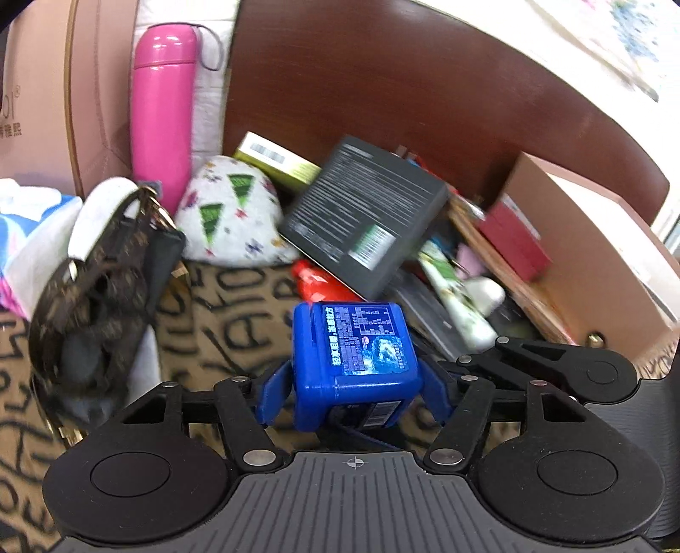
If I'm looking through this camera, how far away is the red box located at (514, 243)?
25.1 cm
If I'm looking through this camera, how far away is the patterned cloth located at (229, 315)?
21.2 cm
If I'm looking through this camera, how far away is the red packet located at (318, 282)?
23.0 cm
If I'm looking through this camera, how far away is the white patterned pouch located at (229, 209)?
22.6 cm
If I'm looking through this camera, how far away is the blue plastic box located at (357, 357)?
12.6 cm
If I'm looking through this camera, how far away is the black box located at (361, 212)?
22.4 cm
